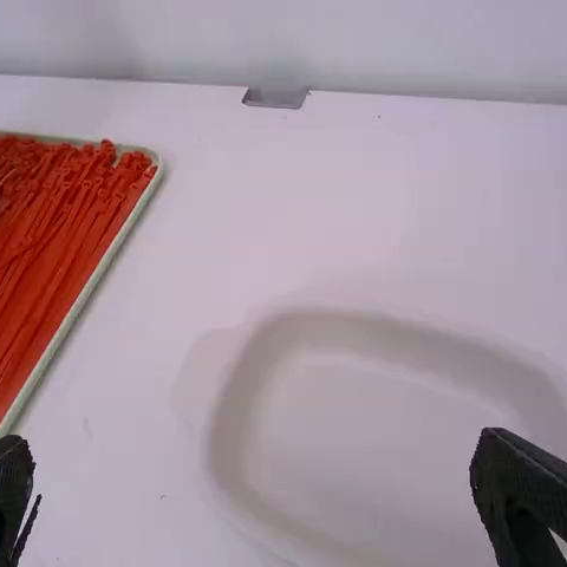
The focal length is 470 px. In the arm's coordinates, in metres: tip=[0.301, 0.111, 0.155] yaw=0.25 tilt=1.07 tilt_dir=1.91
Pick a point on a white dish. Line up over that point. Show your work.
White dish: at (341, 422)
Where the gripper would land: (309, 547)
Offset right in the image: about 0.023 m
Offset up in the image: about 0.069 m
Image right, in the arm's axes = (cos(yaw), sin(yaw)) = (cos(0.25), sin(0.25)) = (0.969, 0.247)
Image up, in the arm's axes = (-sin(yaw), cos(yaw)) = (-0.247, 0.969)
Move = offset right * image right + offset up * image up = 0.023 * (0.969, 0.247) + 0.069 * (-0.247, 0.969) = (0.005, 0.073) m
Target = tip + move = (0.301, 0.111) + (0.005, 0.073) = (0.306, 0.184) m
Length of the move = sqrt(0.005^2 + 0.073^2) = 0.073 m
Lined up before moving (within 0.02 m)? 0.073 >= 0.02, so no
